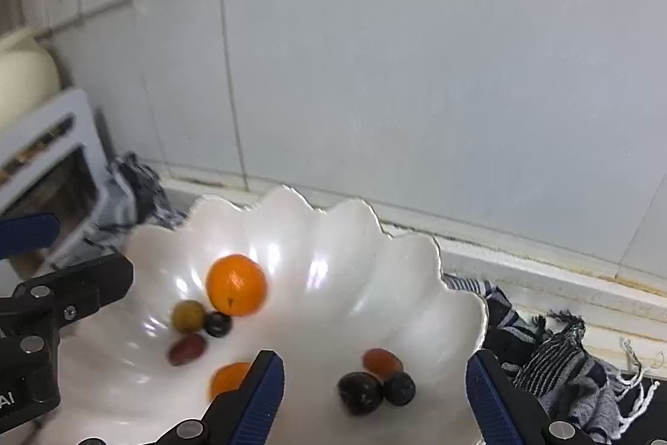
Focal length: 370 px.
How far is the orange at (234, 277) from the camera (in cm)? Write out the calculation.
Real size ≈ 4.5 cm
Endpoints: (230, 254), (242, 315)
Size in the image = √((242 - 230)² + (315 - 254)²) = 62 px
Depth = focal length × real size / size in the image = 370 × 4.5 / 62 = 26.9 cm
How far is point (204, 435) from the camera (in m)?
0.070
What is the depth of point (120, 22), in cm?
22.9
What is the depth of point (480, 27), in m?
0.182
